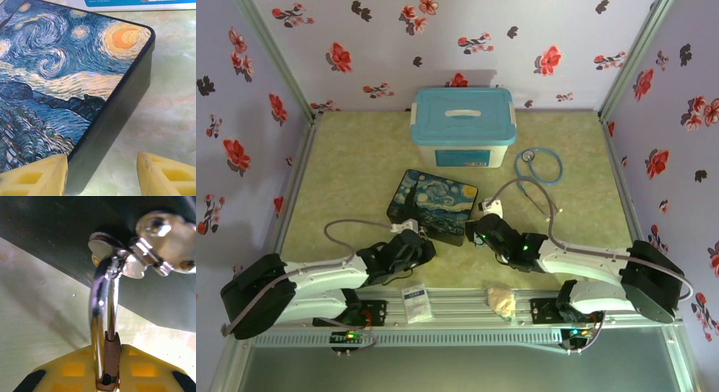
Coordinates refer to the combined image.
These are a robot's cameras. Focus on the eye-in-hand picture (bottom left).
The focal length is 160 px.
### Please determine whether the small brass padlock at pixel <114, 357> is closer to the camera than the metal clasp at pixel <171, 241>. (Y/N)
N.

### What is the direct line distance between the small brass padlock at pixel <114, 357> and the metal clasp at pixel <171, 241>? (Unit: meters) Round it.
Roughly 0.06 meters.

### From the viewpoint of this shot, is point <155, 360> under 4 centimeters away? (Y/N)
N.

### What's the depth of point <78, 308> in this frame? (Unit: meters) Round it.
Roughly 0.11 meters.

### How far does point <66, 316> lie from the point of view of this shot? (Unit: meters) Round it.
Roughly 0.10 meters.

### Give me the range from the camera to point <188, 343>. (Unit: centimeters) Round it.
Roughly 19 centimeters.

